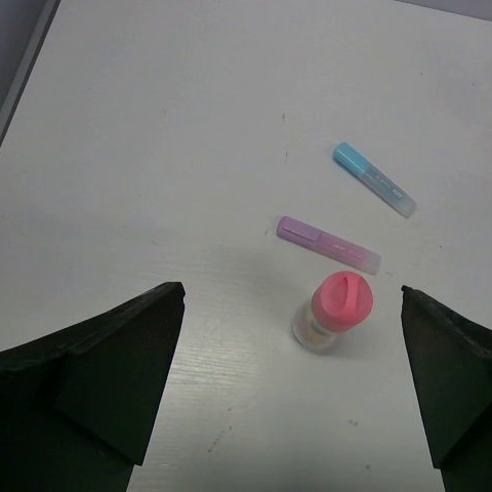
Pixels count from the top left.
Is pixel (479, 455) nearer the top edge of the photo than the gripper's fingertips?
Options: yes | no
no
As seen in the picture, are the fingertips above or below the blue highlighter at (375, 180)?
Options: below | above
below
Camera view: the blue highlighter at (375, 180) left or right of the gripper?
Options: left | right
right
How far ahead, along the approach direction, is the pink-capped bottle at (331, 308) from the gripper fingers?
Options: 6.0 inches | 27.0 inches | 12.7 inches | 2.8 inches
2.8 inches
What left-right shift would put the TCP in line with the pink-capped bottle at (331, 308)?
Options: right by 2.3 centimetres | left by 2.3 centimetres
right by 2.3 centimetres
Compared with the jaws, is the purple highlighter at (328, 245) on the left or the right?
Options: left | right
right
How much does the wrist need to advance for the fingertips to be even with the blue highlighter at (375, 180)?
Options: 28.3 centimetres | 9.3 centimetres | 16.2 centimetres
28.3 centimetres
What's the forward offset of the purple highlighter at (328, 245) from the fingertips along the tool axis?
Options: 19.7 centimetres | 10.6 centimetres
19.7 centimetres
